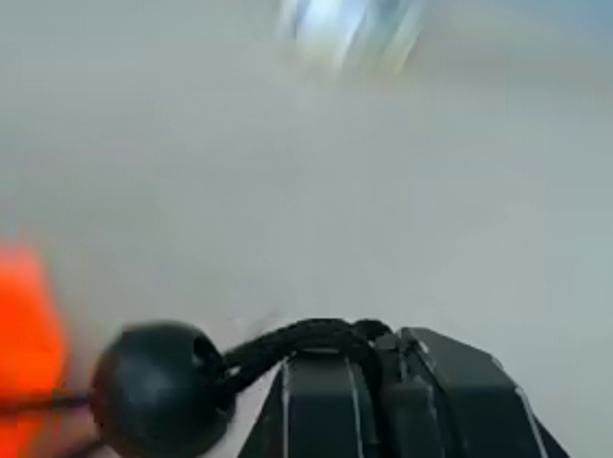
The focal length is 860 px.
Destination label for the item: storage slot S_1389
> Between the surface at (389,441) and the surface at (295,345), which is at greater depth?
the surface at (295,345)
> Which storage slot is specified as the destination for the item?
Storage slot S_1389
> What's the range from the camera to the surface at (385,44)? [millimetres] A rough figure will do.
426 millimetres
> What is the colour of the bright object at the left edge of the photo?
The object at the left edge is bright orange.
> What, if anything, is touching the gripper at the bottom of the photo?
A black cord is touching the gripper.
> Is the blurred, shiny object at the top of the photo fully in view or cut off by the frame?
It is cut off by the top edge of the frame.
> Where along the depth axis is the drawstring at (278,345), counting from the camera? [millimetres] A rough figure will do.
94 millimetres
